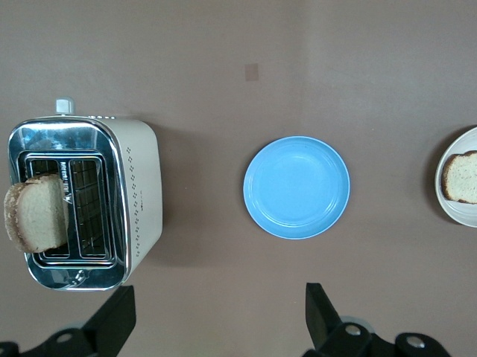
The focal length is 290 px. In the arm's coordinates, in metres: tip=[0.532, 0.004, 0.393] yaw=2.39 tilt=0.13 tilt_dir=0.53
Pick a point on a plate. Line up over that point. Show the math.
Plate: at (297, 178)
Where the gripper would land: (243, 170)
Offset right in the picture ≈ 0.103 m
Offset up in the picture ≈ -0.016 m
Picture right, in the arm's axes = (cos(yaw), sin(yaw)) = (cos(2.39), sin(2.39)) = (-0.731, 0.683)
Picture up, in the arm's axes = (-sin(yaw), cos(yaw)) = (-0.683, -0.731)
Move = offset right × picture right + offset up × picture up = 0.103 × (-0.731, 0.683) + (-0.016) × (-0.683, -0.731) = (-0.064, 0.082) m
Goal = tip + move = (0.532, 0.004) + (-0.064, 0.082) = (0.468, 0.086) m
Distance to move = √((-0.064)² + 0.082²) = 0.104 m
Lined up already (within 0.02 m)? 0.104 ≥ 0.02, so no
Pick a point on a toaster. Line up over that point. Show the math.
Toaster: at (103, 156)
Where the gripper would land: (243, 170)
Offset right in the picture ≈ -0.176 m
Offset up in the picture ≈ 0.053 m
Picture right, in the arm's axes = (cos(yaw), sin(yaw)) = (cos(2.39), sin(2.39)) = (-0.731, 0.683)
Picture up, in the arm's axes = (-sin(yaw), cos(yaw)) = (-0.683, -0.731)
Move = offset right × picture right + offset up × picture up = -0.176 × (-0.731, 0.683) + 0.053 × (-0.683, -0.731) = (0.092, -0.159) m
Goal = tip + move = (0.532, 0.004) + (0.092, -0.159) = (0.624, -0.155) m
Distance to move = √(0.092² + (-0.159)²) = 0.184 m
Lined up already (within 0.02 m)? 0.184 ≥ 0.02, so no
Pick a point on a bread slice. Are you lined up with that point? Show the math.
Bread slice: at (35, 207)
Where the gripper would land: (243, 170)
Offset right in the picture ≈ -0.260 m
Offset up in the picture ≈ -0.007 m
Picture right, in the arm's axes = (cos(yaw), sin(yaw)) = (cos(2.39), sin(2.39)) = (-0.731, 0.683)
Picture up, in the arm's axes = (-sin(yaw), cos(yaw)) = (-0.683, -0.731)
Move = offset right × picture right + offset up × picture up = -0.260 × (-0.731, 0.683) + (-0.007) × (-0.683, -0.731) = (0.195, -0.172) m
Goal = tip + move = (0.532, 0.004) + (0.195, -0.172) = (0.727, -0.168) m
Distance to move = √(0.195² + (-0.172)²) = 0.260 m
Lined up (within 0.02 m)? 0.260 ≥ 0.02, so no
